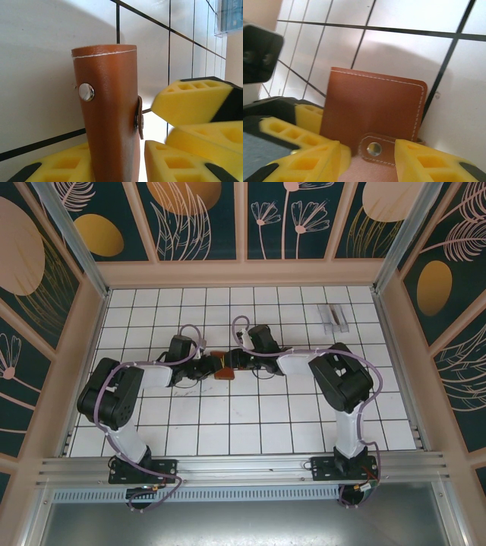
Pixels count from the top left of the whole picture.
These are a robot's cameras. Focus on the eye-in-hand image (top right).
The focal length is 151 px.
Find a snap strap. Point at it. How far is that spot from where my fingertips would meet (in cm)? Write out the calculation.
Where the fingertips would meet: at (367, 147), depth ≈ 9.3 cm
Snap strap: at (374, 148), depth ≈ 10.5 cm
Ahead = object depth − fingertip depth = 10.5 − 9.3 = 1.2 cm
Right of the fingertips ≈ 0.5 cm
Down from the fingertips ≈ 0.5 cm
Distance = √(ahead² + right² + down²) = √(1.2² + 0.5² + 0.5²) = 1.4 cm
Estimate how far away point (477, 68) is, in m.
0.095
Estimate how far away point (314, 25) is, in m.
0.266
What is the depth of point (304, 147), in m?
0.090
